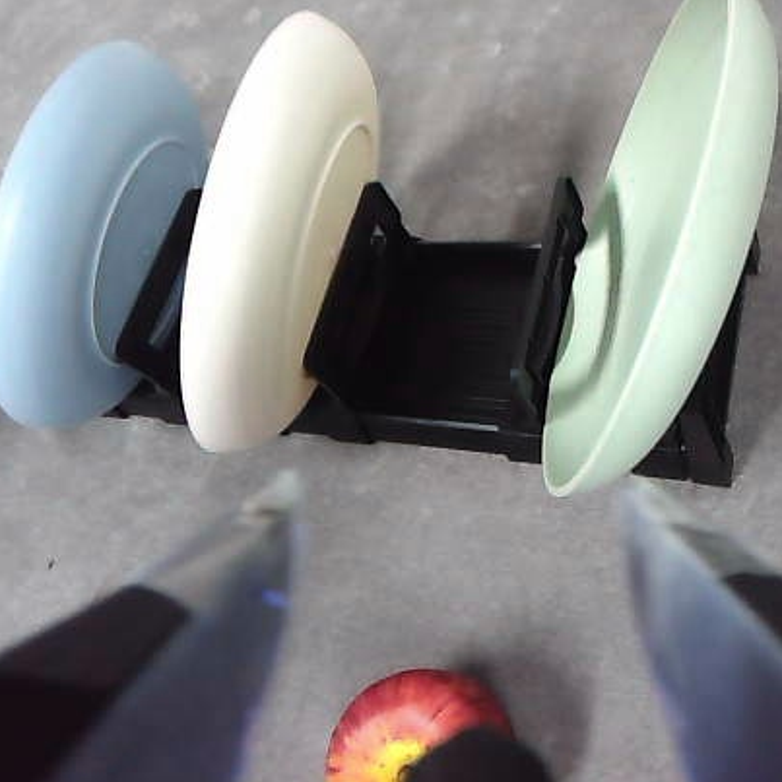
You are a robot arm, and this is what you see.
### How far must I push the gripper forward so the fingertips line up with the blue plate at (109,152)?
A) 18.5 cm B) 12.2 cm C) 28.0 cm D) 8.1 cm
C) 28.0 cm

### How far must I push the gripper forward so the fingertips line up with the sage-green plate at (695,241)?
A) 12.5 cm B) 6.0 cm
A) 12.5 cm

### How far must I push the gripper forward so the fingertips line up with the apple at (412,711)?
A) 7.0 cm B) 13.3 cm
B) 13.3 cm

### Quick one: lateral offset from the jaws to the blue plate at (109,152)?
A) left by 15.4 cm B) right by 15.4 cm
A) left by 15.4 cm

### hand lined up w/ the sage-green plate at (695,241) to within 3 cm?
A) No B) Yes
A) No

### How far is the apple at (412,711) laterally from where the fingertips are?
left by 1.8 cm

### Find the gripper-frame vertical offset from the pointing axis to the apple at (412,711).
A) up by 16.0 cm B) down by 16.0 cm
B) down by 16.0 cm

